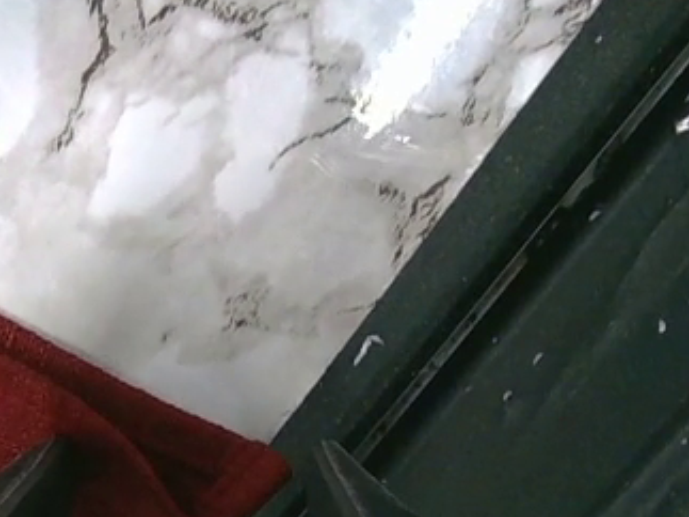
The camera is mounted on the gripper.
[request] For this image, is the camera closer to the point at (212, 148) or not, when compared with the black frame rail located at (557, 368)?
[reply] yes
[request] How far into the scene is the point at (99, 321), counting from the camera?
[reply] Relative to the camera, the point at (99, 321) sits at a depth of 14.1 cm.
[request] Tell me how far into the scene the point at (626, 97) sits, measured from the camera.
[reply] The distance from the camera to the point at (626, 97) is 15.7 cm.
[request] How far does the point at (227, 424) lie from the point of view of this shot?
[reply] The distance from the camera to the point at (227, 424) is 15.0 cm.
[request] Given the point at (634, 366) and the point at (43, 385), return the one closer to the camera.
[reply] Comparing the point at (634, 366) with the point at (43, 385), the nearer to the camera is the point at (43, 385).
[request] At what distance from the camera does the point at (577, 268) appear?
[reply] The distance between the lens and the point at (577, 268) is 16.1 cm.
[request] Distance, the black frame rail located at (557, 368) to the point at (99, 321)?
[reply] The 3D distance between the black frame rail located at (557, 368) and the point at (99, 321) comes to 8.6 cm.
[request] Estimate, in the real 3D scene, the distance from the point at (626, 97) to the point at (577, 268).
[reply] Going straight from the point at (626, 97) to the point at (577, 268) covers 3.0 cm.
